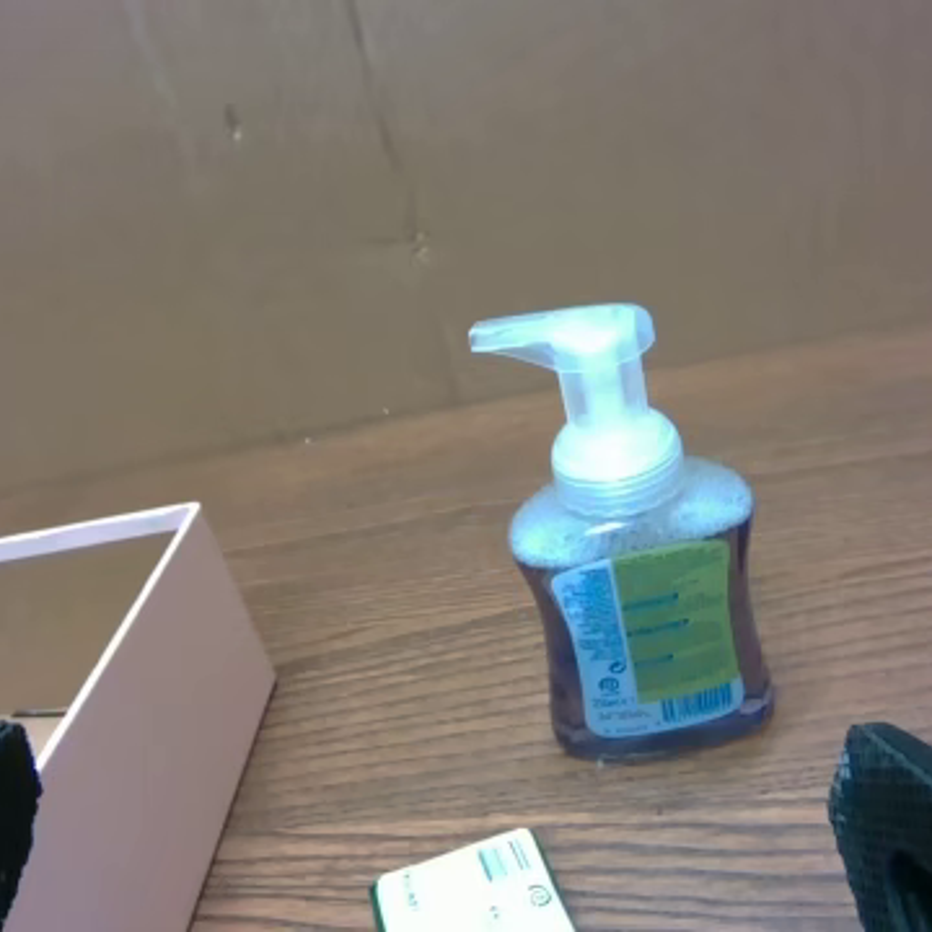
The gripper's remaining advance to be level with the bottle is 0.165 meters.
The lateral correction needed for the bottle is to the right.
